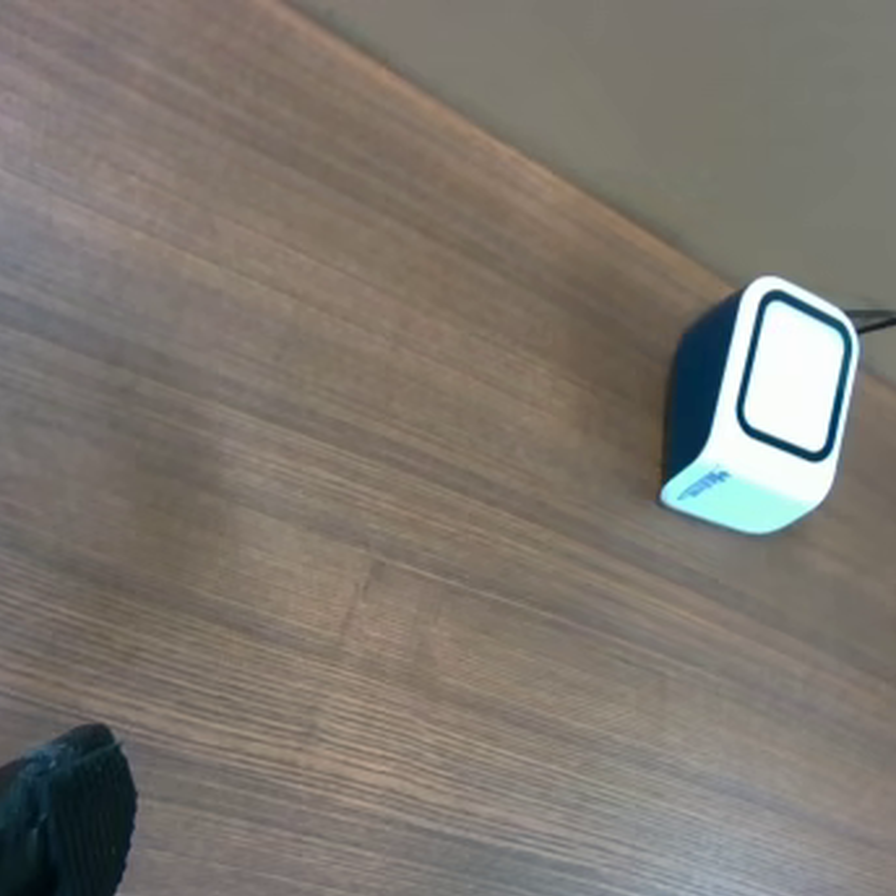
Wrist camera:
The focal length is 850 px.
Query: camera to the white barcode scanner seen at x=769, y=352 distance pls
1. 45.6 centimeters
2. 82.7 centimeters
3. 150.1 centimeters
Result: 1
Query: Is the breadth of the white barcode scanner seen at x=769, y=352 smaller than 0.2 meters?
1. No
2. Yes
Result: 2
